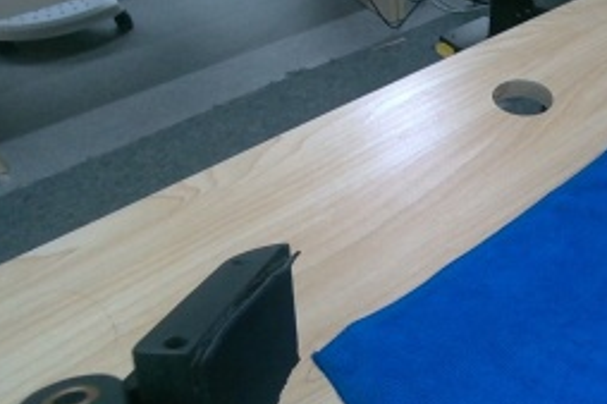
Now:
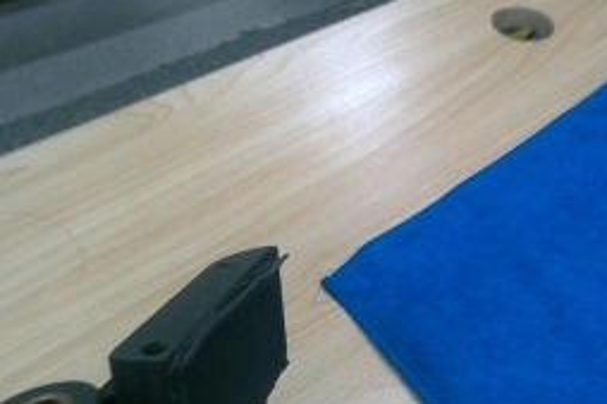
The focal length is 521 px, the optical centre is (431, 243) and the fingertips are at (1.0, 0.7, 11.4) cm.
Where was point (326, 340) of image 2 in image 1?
out of view
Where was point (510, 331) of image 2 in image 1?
out of view
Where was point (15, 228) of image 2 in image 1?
[63, 305]
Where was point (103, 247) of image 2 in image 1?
[132, 324]
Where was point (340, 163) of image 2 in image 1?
[339, 245]
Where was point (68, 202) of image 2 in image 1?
[106, 281]
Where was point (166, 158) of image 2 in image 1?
[190, 239]
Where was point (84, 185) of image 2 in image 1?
[121, 265]
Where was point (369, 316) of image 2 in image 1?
[349, 391]
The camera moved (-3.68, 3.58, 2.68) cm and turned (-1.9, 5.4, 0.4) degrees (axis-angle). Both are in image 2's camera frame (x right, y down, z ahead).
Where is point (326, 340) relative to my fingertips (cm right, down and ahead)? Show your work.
Match in image 1: out of view, so can't triangulate
Estimated depth ≈ 22.9 cm
Right of the camera = (x - centre x) × depth / focal length = (326 - 431) × 22.9 / 521 = -4.6 cm
Down from the camera = (y - centre y) × depth / focal length = (340 - 243) × 22.9 / 521 = 4.3 cm
From the fingertips = (right, down, depth) - fingertips = (-4.6, 4.3, 22.9) - (1.0, 0.7, 11.4) = (-5.6, 3.6, 11.5) cm
Between the fingers? no
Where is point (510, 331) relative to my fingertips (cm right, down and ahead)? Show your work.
Match in image 1: out of view, so can't triangulate
Estimated depth ≈ 23.6 cm
Right of the camera = (x - centre x) × depth / focal length = (510 - 431) × 23.6 / 521 = 3.6 cm
Down from the camera = (y - centre y) × depth / focal length = (331 - 243) × 23.6 / 521 = 4.0 cm
From the fingertips = (right, down, depth) - fingertips = (3.6, 4.0, 23.6) - (1.0, 0.7, 11.4) = (2.6, 3.3, 12.2) cm
Between the fingers? no
